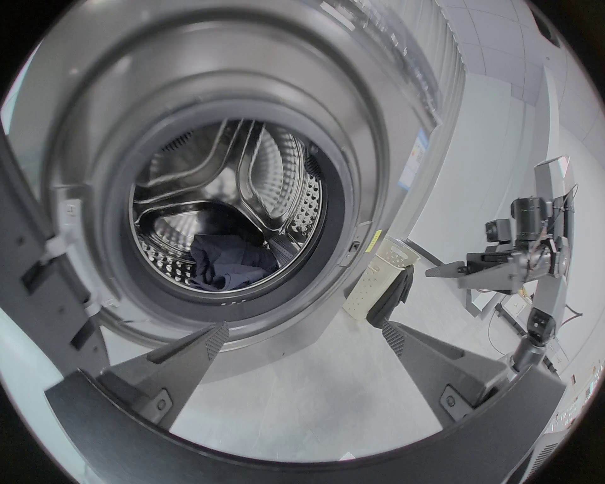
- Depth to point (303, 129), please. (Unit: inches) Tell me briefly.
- I'd say 5.2 in.
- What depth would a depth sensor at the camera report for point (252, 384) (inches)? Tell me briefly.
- 15.2 in from the camera.
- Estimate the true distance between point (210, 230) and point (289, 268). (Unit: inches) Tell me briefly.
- 10.2 in or so.
